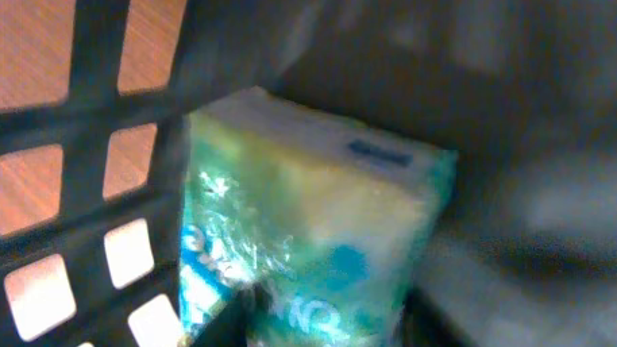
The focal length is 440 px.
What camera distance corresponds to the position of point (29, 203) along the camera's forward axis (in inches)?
3.85

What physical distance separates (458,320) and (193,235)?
0.202 feet

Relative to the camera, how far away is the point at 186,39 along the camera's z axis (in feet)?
0.342

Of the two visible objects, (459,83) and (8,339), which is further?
(8,339)

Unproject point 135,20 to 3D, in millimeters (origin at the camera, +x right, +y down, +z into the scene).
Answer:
(-36, -32, 92)

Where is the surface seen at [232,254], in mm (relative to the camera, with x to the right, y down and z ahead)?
(-14, 15, 86)

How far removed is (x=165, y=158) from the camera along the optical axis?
121mm

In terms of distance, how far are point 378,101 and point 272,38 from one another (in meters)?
0.030

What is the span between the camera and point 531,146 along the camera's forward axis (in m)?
0.080

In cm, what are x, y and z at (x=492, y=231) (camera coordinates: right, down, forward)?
(3.8, 1.2, 8.9)

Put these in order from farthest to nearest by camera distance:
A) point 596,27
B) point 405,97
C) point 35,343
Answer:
point 35,343
point 405,97
point 596,27

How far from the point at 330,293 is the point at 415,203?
2.2cm

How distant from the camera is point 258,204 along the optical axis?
0.259 ft

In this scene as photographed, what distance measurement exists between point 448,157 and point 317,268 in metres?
0.034

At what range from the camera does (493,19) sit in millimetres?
77

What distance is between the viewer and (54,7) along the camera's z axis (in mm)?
79

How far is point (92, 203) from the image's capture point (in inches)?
4.38

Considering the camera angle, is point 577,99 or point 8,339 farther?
point 8,339

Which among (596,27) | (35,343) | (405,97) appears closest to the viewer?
(596,27)

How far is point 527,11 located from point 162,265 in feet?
0.377

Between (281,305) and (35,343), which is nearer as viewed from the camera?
(281,305)

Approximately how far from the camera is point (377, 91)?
92 millimetres

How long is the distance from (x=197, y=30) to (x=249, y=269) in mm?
57
